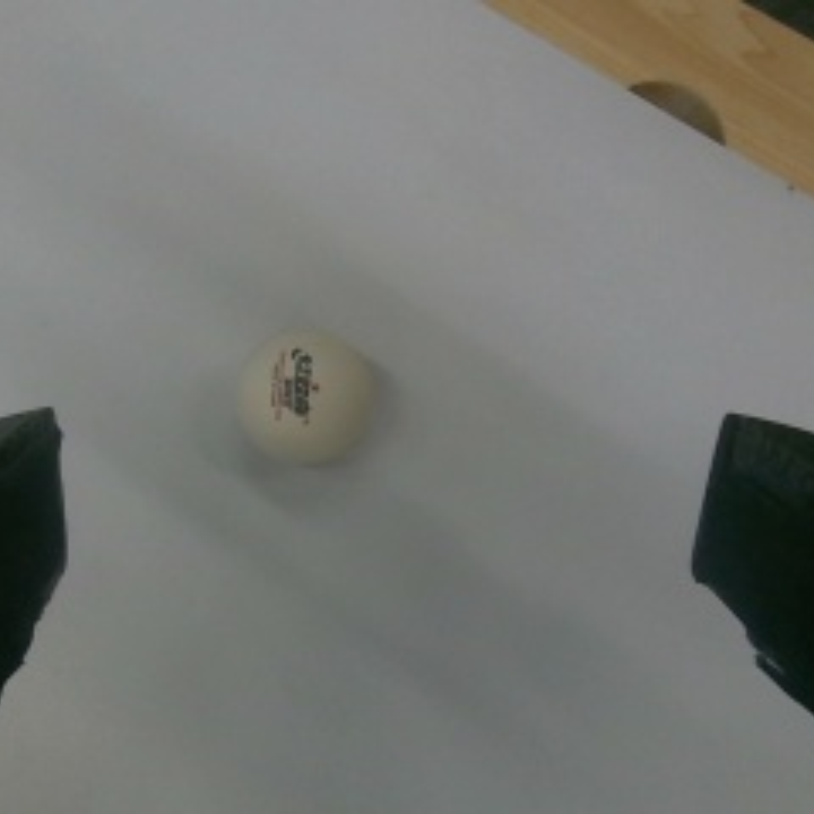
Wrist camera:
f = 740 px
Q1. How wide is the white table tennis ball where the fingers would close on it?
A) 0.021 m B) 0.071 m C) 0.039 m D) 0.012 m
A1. C

